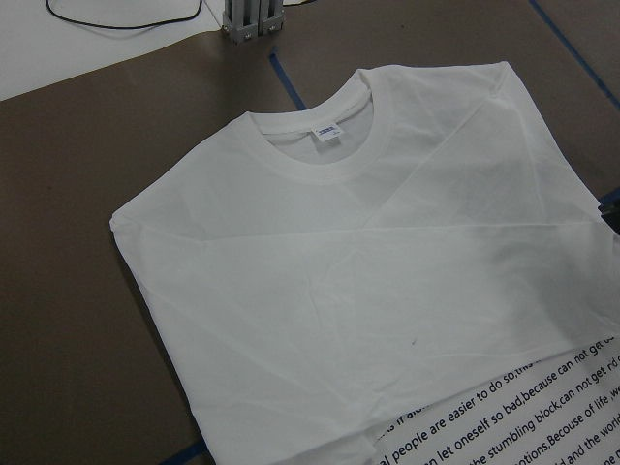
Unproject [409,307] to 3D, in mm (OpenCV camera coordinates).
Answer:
(100, 73, 455)

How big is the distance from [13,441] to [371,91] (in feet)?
1.640

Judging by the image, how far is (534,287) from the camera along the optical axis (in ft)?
1.590

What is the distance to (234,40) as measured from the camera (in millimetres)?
532

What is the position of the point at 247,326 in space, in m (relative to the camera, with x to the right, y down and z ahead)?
(-0.059, 0.086, 0.425)

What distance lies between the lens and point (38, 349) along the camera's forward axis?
15.44 inches

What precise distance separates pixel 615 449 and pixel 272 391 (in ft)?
1.113

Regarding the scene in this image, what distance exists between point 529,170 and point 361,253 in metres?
0.239

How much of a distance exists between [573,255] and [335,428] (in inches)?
12.95

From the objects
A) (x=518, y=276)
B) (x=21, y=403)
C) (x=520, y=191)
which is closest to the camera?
(x=21, y=403)

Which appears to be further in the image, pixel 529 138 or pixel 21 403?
pixel 529 138

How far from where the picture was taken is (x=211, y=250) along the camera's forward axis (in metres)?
0.446

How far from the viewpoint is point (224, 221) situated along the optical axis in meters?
0.459

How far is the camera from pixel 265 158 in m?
0.491

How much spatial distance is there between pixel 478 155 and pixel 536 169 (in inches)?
2.92

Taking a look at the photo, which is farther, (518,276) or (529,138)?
(529,138)

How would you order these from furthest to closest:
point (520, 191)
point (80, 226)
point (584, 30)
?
point (584, 30)
point (520, 191)
point (80, 226)

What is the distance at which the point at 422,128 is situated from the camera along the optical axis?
538mm

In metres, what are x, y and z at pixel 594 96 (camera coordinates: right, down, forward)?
(0.378, -0.185, 0.598)

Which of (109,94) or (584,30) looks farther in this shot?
(584,30)

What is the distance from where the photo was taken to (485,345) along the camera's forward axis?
0.452 metres

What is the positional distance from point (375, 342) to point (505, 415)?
0.141 metres

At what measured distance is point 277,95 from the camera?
523mm
